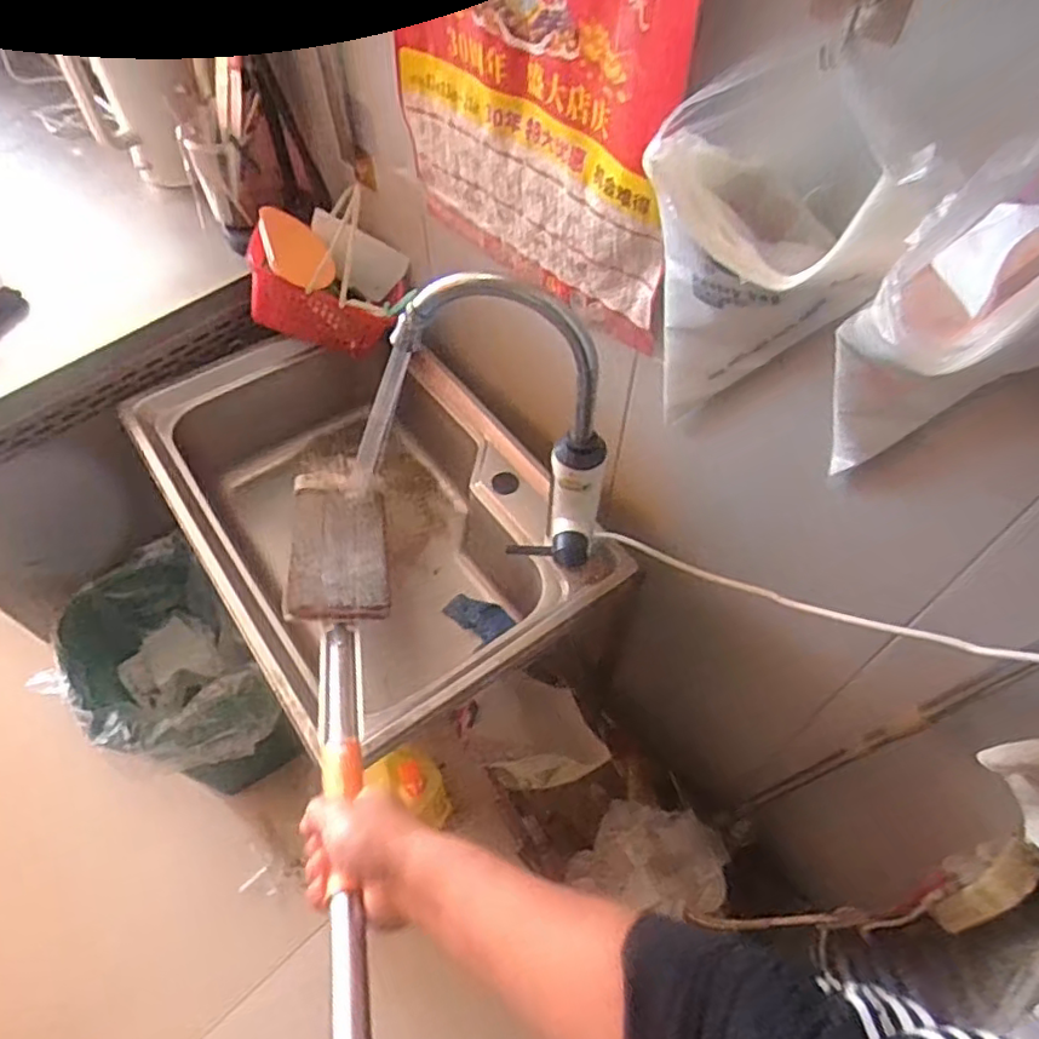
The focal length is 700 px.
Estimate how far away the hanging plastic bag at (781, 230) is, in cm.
58.6
